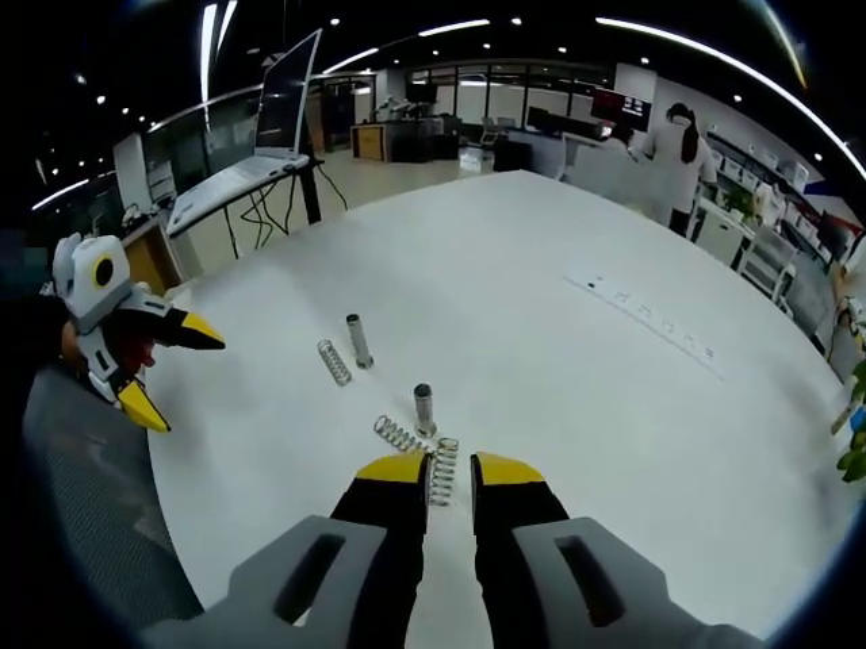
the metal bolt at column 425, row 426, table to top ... 0.058 m
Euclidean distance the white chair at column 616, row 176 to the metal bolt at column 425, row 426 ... 1.168 m
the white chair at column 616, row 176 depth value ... 0.858 m
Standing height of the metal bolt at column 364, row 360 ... 0.057 m
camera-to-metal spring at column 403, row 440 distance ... 0.210 m
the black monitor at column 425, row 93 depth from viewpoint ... 3.572 m
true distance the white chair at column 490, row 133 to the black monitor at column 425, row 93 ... 1.548 m
